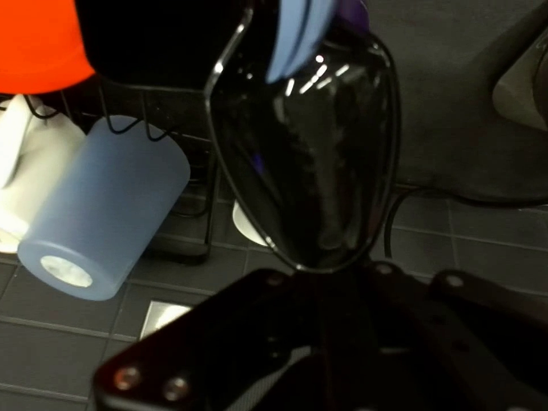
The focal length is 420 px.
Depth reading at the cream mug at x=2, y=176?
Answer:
27.8 cm or so.
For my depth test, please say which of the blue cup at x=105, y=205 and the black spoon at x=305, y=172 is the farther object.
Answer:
The blue cup sits farther back.
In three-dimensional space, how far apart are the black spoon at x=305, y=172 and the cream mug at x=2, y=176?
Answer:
I'd say 25.3 cm.
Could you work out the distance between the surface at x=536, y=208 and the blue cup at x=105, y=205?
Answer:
41.3 cm or so.
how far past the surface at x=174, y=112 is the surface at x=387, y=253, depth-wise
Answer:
I'd say 5.4 cm.
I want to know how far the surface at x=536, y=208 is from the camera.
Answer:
About 43.7 cm from the camera.
